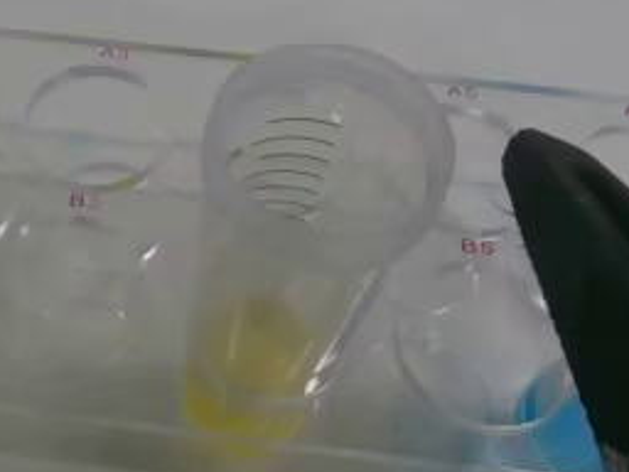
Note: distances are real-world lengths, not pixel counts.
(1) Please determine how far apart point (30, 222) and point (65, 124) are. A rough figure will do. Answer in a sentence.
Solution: The actual distance between point (30, 222) and point (65, 124) is close to 41 mm.
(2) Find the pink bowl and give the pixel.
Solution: This photo doesn't show any pink bowl.
